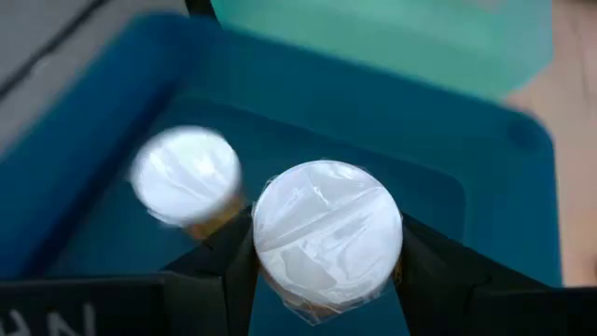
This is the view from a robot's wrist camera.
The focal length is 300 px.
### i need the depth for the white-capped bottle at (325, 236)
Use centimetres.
9 cm

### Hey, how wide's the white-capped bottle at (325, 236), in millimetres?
43 mm

